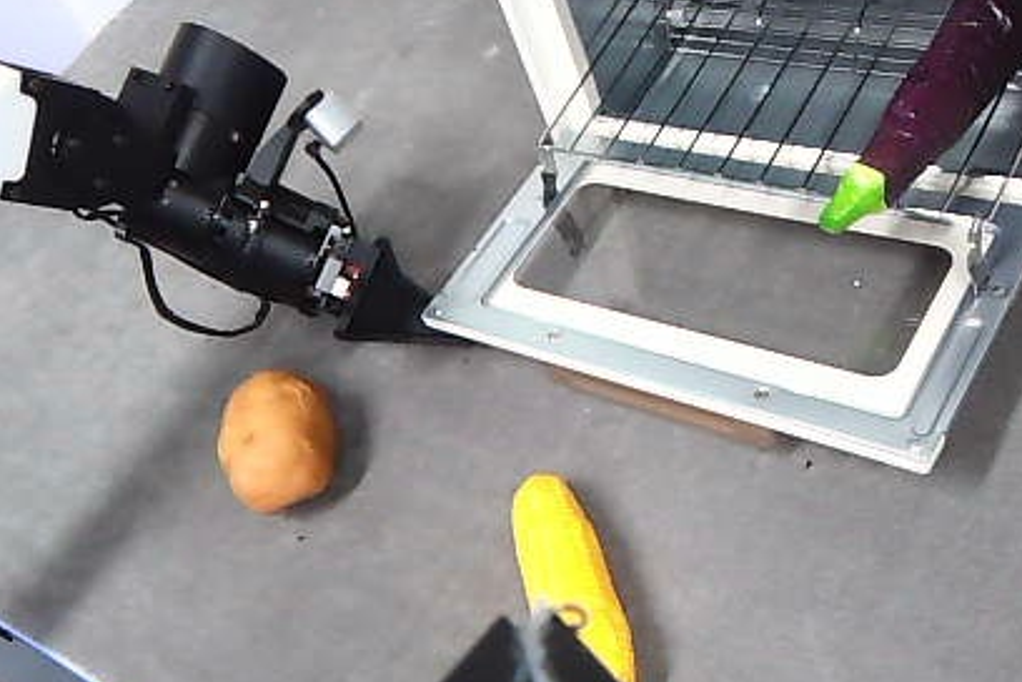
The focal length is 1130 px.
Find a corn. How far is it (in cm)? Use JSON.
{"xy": [567, 580], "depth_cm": 51.6}
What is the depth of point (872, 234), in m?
0.592
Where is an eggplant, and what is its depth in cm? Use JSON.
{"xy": [990, 33], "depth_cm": 52.0}
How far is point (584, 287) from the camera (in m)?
0.667
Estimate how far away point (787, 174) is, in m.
0.623
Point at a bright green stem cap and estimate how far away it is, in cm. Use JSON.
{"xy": [860, 191], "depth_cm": 51.9}
